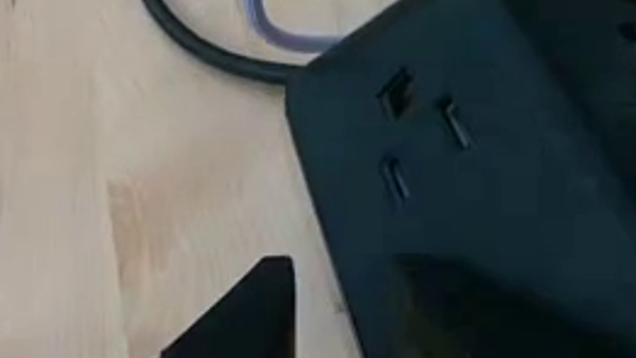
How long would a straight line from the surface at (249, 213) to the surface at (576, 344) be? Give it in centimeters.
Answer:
11.5 centimeters
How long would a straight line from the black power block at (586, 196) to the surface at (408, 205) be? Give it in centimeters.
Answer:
3.2 centimeters
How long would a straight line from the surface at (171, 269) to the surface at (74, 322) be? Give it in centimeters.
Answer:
2.6 centimeters
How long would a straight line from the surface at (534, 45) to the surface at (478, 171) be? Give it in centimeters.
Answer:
1.9 centimeters
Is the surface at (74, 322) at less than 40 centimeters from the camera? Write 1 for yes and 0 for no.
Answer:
1
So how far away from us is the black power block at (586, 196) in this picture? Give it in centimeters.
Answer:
9.5 centimeters
